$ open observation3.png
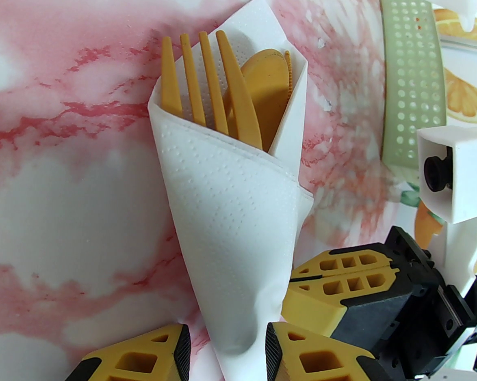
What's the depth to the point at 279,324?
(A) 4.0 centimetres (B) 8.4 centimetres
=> (B)
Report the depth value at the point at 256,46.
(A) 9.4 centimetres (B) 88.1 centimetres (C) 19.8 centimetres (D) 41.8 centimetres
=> (A)
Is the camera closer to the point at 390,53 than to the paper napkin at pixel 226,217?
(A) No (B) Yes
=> (A)
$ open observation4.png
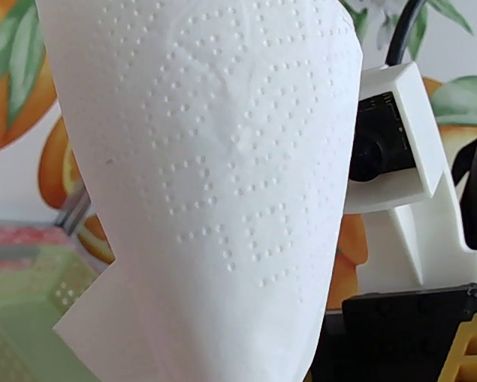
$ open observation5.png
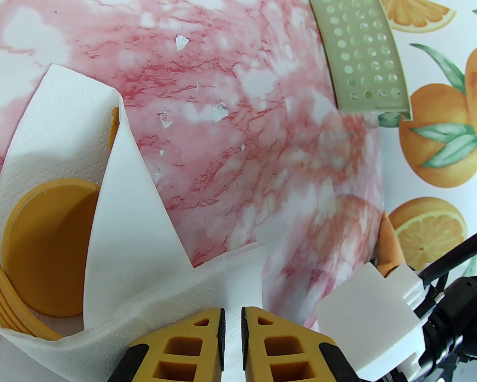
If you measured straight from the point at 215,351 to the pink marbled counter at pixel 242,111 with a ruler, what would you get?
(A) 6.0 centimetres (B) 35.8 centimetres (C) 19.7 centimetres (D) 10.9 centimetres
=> (D)
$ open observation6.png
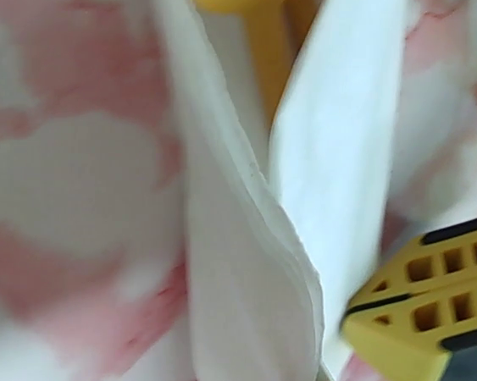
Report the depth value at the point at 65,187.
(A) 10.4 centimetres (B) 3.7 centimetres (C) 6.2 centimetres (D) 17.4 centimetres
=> (A)
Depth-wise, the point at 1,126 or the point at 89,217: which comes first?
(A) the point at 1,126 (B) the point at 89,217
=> (A)
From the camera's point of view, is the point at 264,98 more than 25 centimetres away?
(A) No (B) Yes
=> (A)
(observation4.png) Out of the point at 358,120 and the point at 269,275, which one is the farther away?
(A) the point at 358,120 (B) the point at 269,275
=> (A)
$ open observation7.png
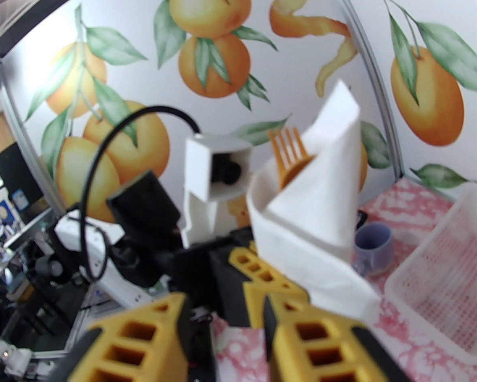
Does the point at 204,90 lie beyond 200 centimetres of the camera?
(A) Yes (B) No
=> (B)
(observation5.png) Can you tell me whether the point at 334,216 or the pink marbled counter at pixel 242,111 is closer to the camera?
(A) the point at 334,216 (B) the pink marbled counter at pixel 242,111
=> (B)
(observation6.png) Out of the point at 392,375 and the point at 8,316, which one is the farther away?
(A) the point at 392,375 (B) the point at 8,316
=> (A)
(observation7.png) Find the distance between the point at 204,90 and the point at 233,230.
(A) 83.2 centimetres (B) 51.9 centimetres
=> (B)
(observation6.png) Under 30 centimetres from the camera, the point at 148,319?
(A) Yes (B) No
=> (A)
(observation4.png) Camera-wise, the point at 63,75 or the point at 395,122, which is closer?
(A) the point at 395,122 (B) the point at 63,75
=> (B)
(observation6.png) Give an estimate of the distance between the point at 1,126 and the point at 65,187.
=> 1.9 centimetres
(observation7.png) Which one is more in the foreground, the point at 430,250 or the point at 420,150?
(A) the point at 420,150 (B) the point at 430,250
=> (B)
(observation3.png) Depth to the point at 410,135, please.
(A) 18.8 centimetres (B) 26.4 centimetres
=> (B)
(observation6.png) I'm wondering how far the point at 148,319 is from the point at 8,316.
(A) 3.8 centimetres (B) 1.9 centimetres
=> (A)
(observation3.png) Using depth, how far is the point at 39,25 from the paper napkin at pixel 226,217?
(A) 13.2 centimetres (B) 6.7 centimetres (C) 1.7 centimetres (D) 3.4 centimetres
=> (B)
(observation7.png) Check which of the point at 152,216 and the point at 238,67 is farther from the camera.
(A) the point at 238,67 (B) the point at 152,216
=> (A)
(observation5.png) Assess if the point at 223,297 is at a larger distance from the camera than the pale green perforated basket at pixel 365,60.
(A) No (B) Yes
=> (A)
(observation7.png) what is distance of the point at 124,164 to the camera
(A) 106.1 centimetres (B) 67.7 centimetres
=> (B)
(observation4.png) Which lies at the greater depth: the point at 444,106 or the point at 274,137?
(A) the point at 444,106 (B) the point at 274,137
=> (A)
